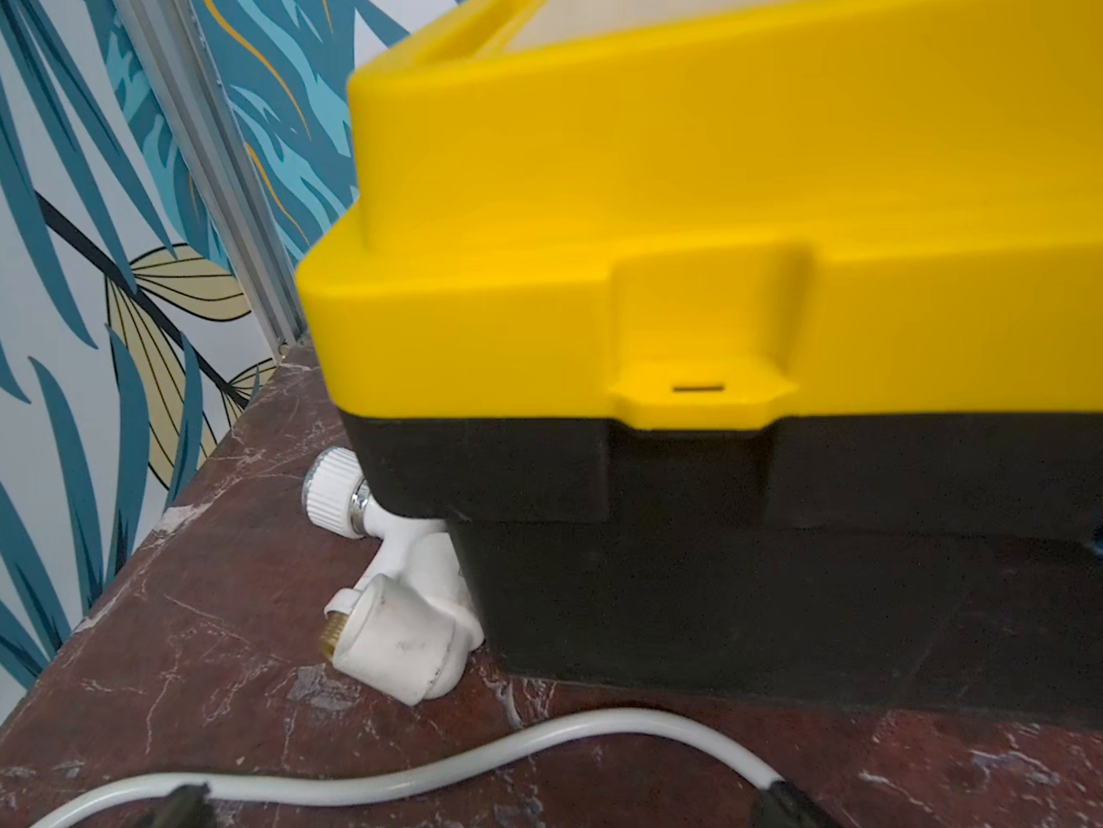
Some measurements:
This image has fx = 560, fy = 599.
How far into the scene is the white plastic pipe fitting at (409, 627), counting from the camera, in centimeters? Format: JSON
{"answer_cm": 18.8}

